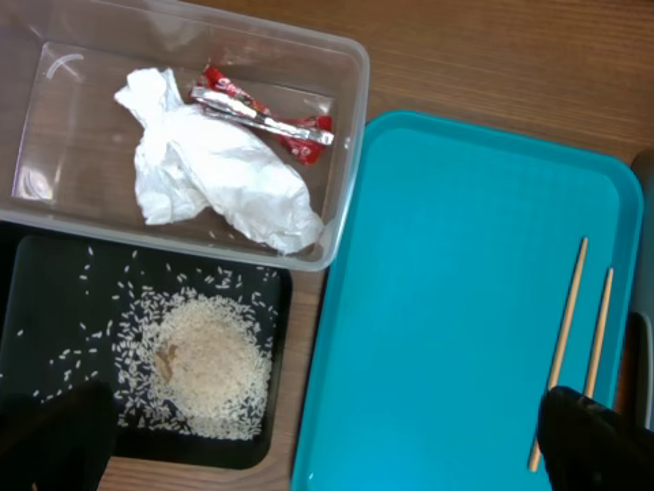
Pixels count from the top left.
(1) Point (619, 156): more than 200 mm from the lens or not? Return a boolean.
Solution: true
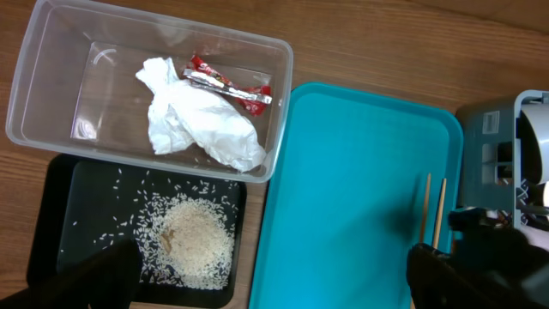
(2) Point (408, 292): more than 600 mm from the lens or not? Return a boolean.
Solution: false
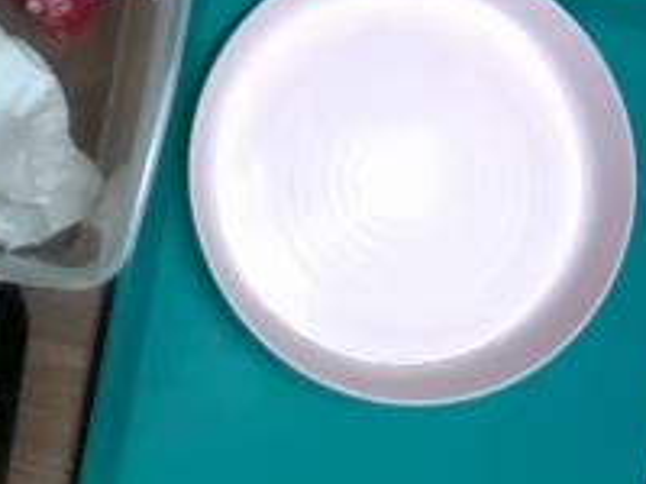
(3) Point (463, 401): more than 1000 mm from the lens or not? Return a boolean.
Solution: false
